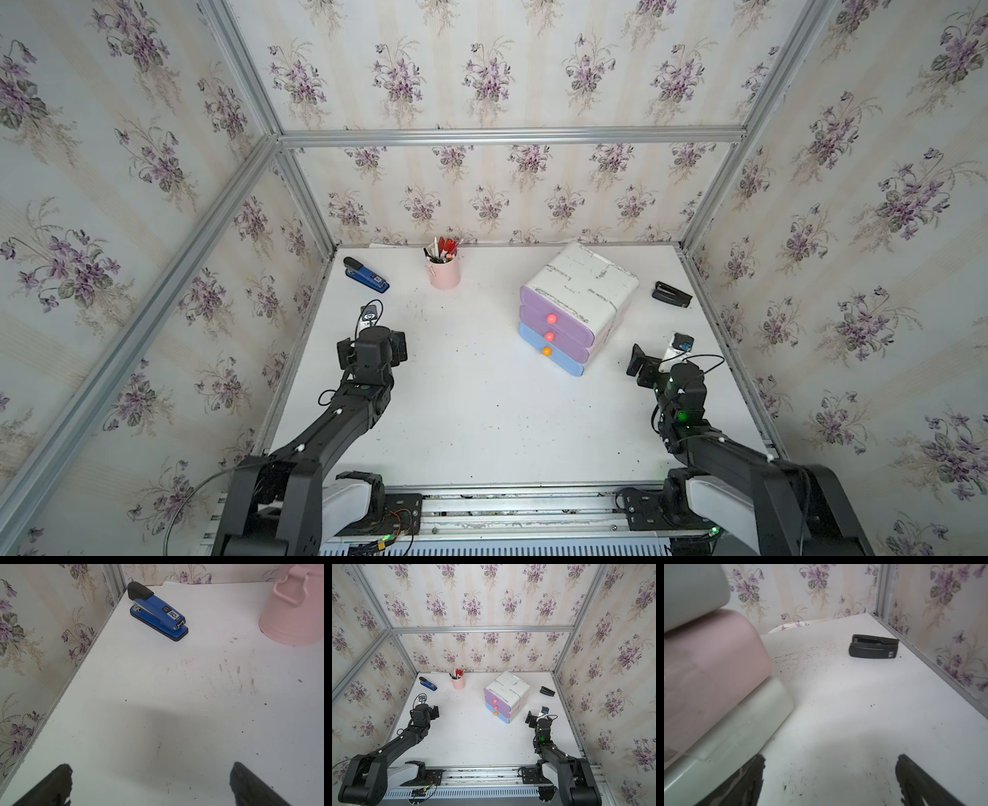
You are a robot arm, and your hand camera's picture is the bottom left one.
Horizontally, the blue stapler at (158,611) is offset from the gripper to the right.
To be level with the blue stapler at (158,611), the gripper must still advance 25 cm.
